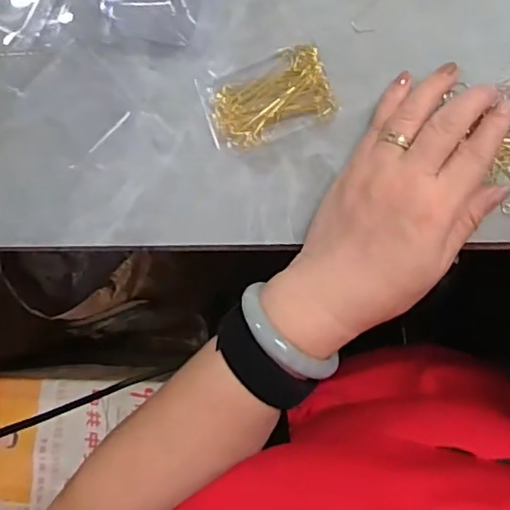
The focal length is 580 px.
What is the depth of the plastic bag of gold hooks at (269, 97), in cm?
35.6
